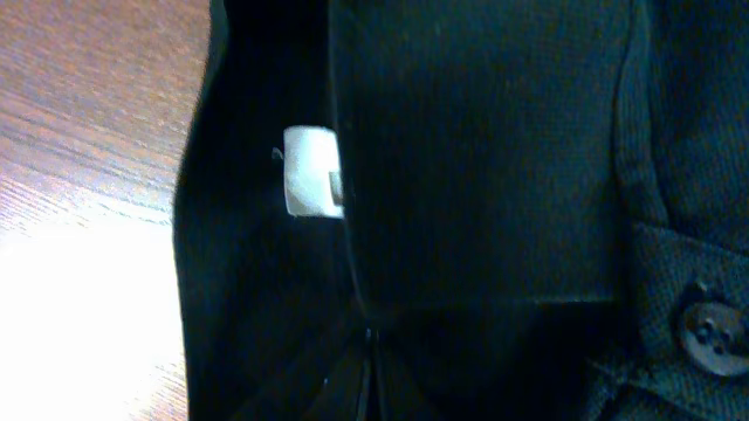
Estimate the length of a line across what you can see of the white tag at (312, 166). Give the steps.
True size ≈ 3.2 cm
Endpoints: (311, 127), (314, 216)
Size in the image = √((314 − 311)² + (216 − 127)²) = 89 px
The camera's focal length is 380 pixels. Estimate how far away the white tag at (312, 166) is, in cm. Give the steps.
Distance from the camera = focal length × true size / size in the image = 380 × 3.2 / 89 = 13.7 cm
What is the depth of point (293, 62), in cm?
13.8
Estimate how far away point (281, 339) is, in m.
0.14
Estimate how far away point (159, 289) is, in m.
0.17
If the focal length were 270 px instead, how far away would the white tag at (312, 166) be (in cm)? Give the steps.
Distance from the camera = focal length × true size / size in the image = 270 × 3.2 / 89 = 9.7 cm
